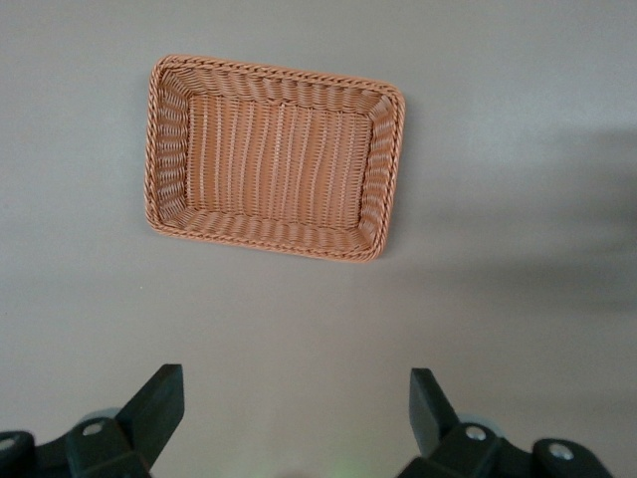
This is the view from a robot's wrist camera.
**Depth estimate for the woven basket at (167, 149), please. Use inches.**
21.7 in or so.

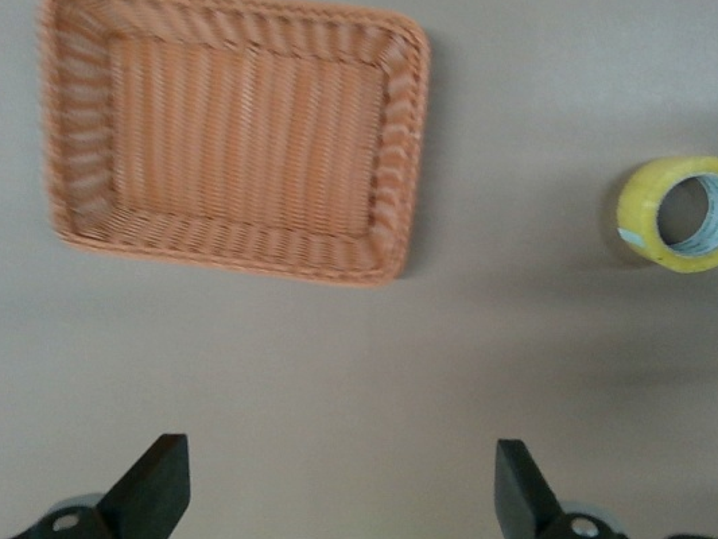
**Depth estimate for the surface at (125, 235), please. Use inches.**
20.8 in or so.

